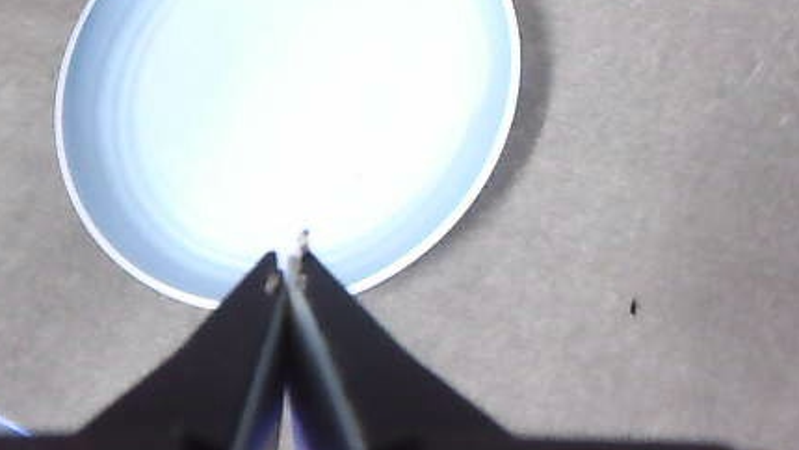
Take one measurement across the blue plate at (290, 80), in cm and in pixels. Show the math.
Physical size ~ 19.7 cm
Opposite edges: (54, 110), (521, 59)
Apparent size = sqrt((521 - 54)**2 + (110 - 59)**2) = 470 px
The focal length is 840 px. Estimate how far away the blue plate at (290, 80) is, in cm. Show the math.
Depth = focal length * physical size / apparent size = 840 * 19.7 / 470 = 35.2 cm
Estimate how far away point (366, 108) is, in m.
0.35
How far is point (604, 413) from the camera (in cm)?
28.7
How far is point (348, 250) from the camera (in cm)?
33.1
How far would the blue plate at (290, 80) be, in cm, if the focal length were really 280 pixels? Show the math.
Depth = focal length * physical size / apparent size = 280 * 19.7 / 470 = 11.7 cm
